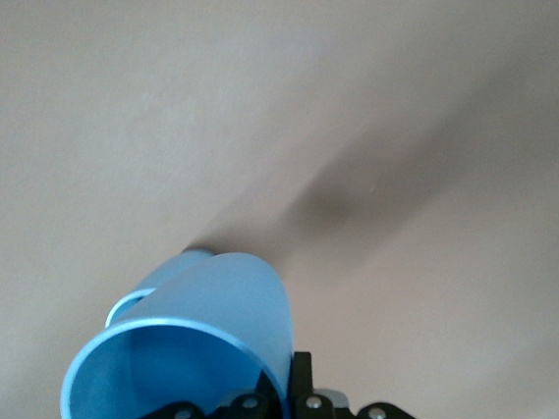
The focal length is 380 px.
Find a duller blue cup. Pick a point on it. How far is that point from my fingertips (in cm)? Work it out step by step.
Where the fingertips would meet: at (291, 375), depth ~ 16.4 cm
Duller blue cup: at (153, 345), depth ~ 18.1 cm
Forward = object depth - fingertip depth = 18.1 - 16.4 = 1.7 cm
Right of the fingertips ~ -6.7 cm
Down from the fingertips ~ -0.8 cm
Straight-line distance = sqrt(forward**2 + right**2 + down**2) = sqrt(1.7**2 + (-6.7)**2 + (-0.8)**2) = 7.0 cm
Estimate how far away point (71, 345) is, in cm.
40.2
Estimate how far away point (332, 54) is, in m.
0.30
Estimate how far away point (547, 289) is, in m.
0.39
